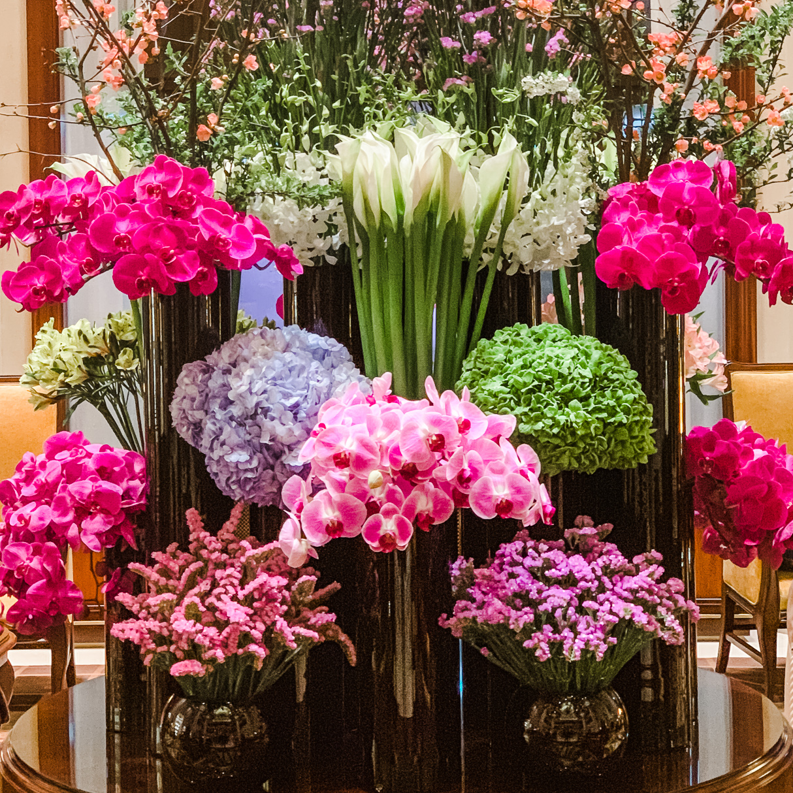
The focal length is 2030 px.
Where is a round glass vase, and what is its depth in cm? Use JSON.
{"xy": [214, 741], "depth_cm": 327.5}
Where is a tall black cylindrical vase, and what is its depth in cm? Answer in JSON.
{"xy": [649, 505], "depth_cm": 349.3}
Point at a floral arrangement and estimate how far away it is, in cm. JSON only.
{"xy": [129, 233], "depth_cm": 332.7}
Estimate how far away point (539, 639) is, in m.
3.24
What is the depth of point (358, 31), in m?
3.60
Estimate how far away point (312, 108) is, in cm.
359.0
